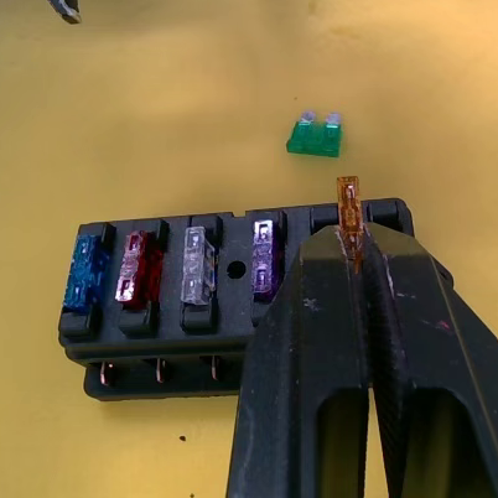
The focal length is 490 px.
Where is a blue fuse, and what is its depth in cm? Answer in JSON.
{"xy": [89, 257], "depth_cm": 12.9}
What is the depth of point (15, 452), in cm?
12.8
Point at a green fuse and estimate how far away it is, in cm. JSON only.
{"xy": [312, 139], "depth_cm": 16.6}
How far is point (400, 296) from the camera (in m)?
0.07
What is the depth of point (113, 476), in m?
0.12
